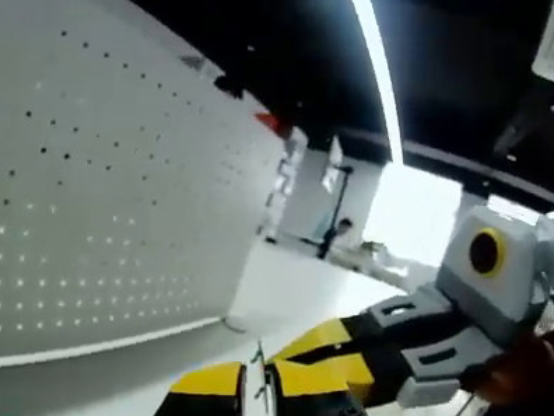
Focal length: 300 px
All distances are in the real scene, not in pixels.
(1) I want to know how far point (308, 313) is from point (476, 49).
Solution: 280.6 cm
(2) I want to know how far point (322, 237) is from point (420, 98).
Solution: 230.9 cm
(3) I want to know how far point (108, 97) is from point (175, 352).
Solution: 34.7 cm
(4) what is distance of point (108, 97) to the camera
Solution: 24.2 cm
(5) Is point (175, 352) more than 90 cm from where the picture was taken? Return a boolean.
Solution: false
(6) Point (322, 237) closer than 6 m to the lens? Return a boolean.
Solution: true
